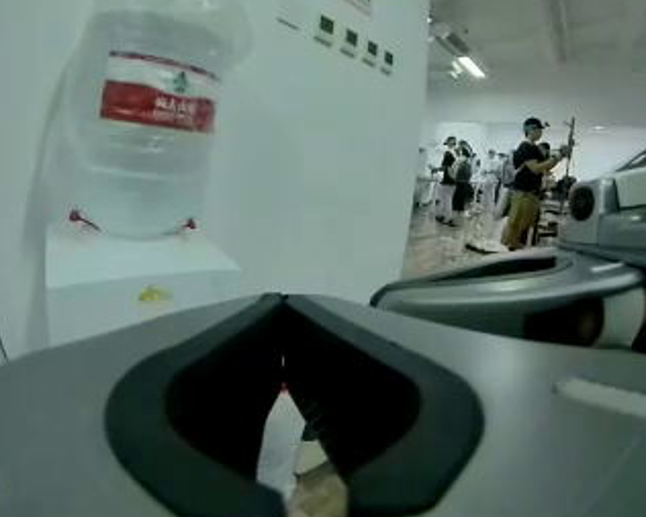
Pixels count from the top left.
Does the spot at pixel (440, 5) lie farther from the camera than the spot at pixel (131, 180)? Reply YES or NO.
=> YES.
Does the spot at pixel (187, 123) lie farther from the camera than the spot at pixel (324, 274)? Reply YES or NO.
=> NO.
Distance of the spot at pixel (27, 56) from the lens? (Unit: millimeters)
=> It's roughly 310 mm from the lens.
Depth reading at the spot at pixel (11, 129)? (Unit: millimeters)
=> The spot at pixel (11, 129) sits about 348 mm away.
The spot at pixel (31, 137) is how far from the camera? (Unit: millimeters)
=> Estimated at 381 mm.
